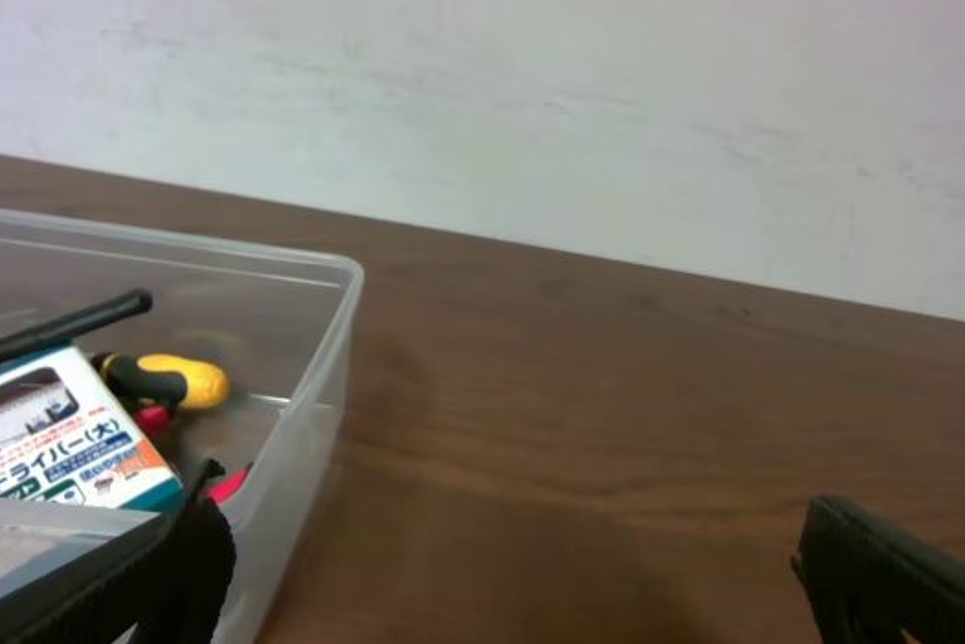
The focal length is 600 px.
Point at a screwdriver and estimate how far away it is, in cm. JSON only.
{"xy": [175, 382], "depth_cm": 30.1}
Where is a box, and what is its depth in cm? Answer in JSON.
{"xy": [252, 301], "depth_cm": 33.4}
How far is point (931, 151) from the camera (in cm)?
52.8
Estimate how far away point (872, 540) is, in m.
0.08
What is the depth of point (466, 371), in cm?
42.6
